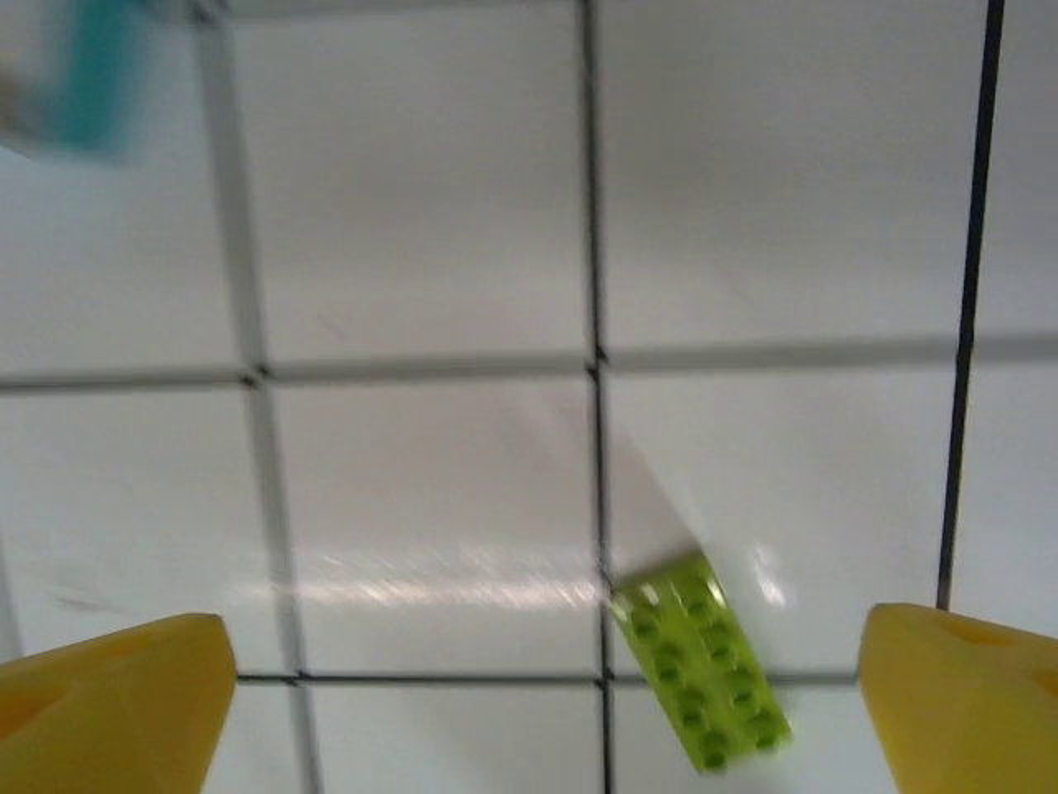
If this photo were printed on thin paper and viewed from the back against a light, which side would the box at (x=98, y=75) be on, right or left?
right

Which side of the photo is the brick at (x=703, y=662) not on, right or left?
left

